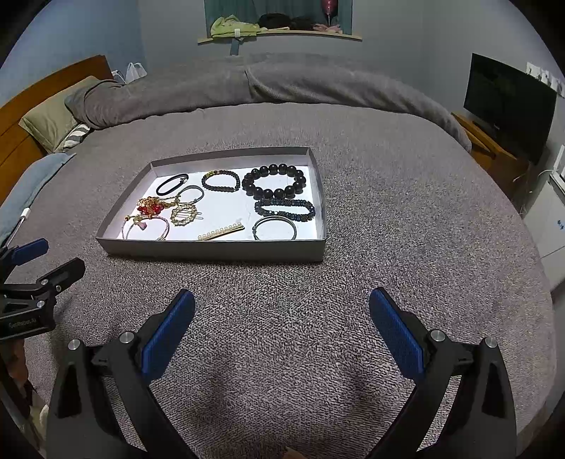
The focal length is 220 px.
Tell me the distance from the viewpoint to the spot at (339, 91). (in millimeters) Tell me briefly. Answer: Relative to the camera, the spot at (339, 91) sits at a depth of 575 millimeters.
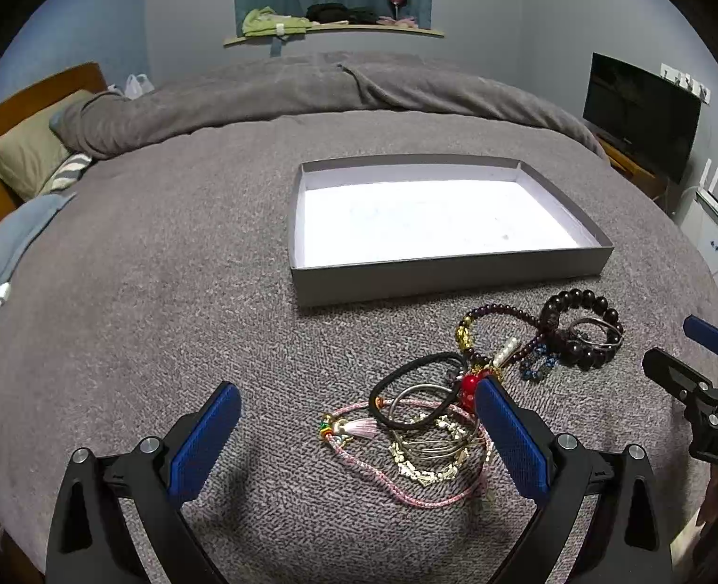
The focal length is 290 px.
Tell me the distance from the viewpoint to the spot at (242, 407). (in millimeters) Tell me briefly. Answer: Relative to the camera, the spot at (242, 407) sits at a depth of 149 millimeters.
